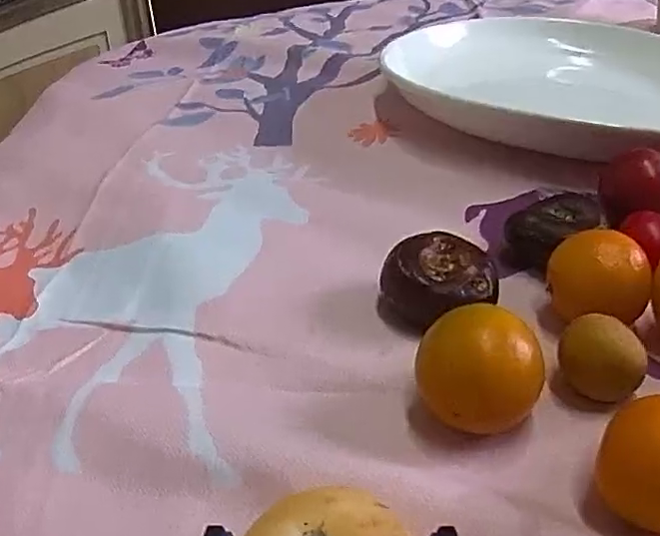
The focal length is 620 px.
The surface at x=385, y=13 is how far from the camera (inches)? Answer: 24.5 inches
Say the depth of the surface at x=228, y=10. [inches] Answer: 47.7 inches
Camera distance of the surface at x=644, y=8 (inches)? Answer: 25.4 inches
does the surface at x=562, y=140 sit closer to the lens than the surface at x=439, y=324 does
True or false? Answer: false
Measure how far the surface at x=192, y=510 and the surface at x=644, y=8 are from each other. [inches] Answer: 29.9 inches
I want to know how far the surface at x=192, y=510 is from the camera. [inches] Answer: 6.1 inches
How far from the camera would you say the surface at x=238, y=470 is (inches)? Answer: 6.4 inches
